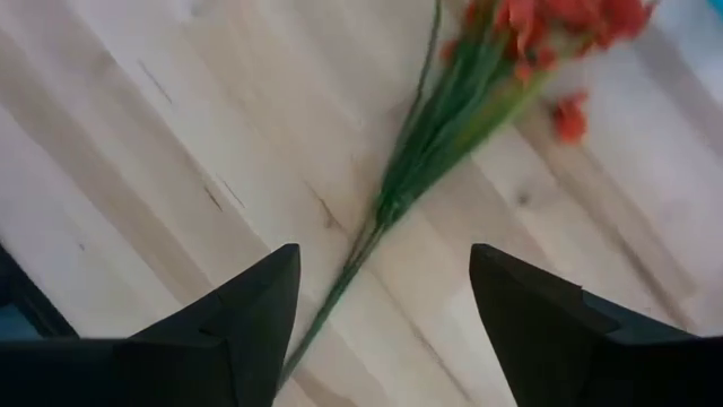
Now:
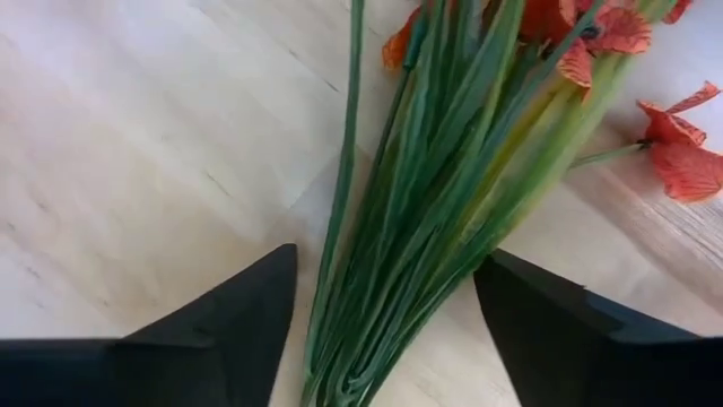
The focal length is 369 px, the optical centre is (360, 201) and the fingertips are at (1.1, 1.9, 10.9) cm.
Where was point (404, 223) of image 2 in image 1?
[439, 130]
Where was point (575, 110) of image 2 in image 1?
[524, 91]
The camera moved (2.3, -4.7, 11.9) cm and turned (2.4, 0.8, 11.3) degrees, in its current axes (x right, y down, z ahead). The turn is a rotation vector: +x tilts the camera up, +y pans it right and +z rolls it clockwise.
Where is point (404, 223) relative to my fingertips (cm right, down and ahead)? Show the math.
In image 1: (439, 130)
Lens distortion: small
With the camera's turn undone = (439, 130) rotated by (-2.4, -0.8, -11.3) degrees = (419, 133)
Shift in y = 133 - 223 = -90 px
Pixels from centre = 133 - 201 = -68 px
Depth = (focal length × move down - pixels from centre × move ahead) / shift = (369 × (-4.7) - (-68) × 11.9) / (-90) = (-1734.3 - (-809.2)) / (-90) = -925.1 / (-90) = 10.3 cm
Right of the camera = (x - centre x) × depth / focal length = (404 - 360) × 10.3 / 369 = 1.2 cm
Down from the camera = (y - centre y) × depth / focal length = (223 - 201) × 10.3 / 369 = 0.6 cm
From the fingertips = (right, down, depth) - fingertips = (1.2, 0.6, 10.3) - (1.1, 1.9, 10.9) = (0.1, -1.3, -0.6) cm
Is that point where the fingertips would close? maybe
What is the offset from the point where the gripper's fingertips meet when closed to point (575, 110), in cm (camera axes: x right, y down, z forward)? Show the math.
In image 1: (524, 91)
Lens distortion: small
With the camera's turn undone = (524, 91) rotated by (-2.4, -0.8, -11.3) degrees = (493, 79)
Shift in x = 493 - 575 = -82 px
Pixels from centre = 493 - 360 = 133 px
Depth = (focal length × move right - pixels from centre × move ahead) / shift = (369 × 2.3 - 133 × 11.9) / (-82) = (848.7 - 1582.7) / (-82) = -734 / (-82) = 9.0 cm
Right of the camera = (x - centre x) × depth / focal length = (575 - 360) × 9.0 / 369 = 5.2 cm
Down from the camera = (y - centre y) × depth / focal length = (110 - 201) × 9.0 / 369 = -2.2 cm
From the fingertips = (right, down, depth) - fingertips = (5.2, -2.2, 9.0) - (1.1, 1.9, 10.9) = (4.1, -4.1, -1.9) cm
Is that point where the fingertips would close? no
